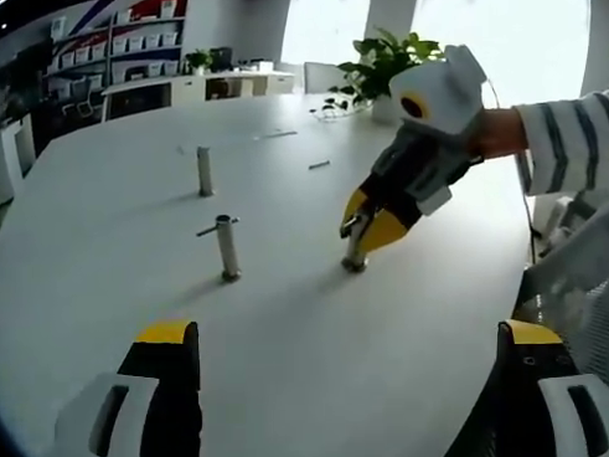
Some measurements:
I want to know how far the surface at (x=383, y=316) is from the camera. Report lengths in centimetres. Approximately 21.4 cm.
I'm trying to figure out how much farther back the surface at (x=365, y=77) is than the surface at (x=457, y=244). Any idea in centimetres? Approximately 47.5 cm.
depth of the surface at (x=455, y=40)
Report lengths in centimetres. Approximately 167.9 cm.
Say the depth of the surface at (x=240, y=8). Report lengths in centimetres. Approximately 379.3 cm.
What's the camera's distance to the surface at (x=242, y=237) in centimetres? Approximately 28.8 cm.
Where along the depth axis is the surface at (x=440, y=185), counting from the camera in centimetres? Approximately 19.7 cm.
Give an estimate of the distance between the surface at (x=383, y=316) and the surface at (x=457, y=244). Report lengths in centimetres. Approximately 16.9 cm.
The surface at (x=365, y=77) from the surface at (x=242, y=237), distance in centimetres? Approximately 76.9 cm.
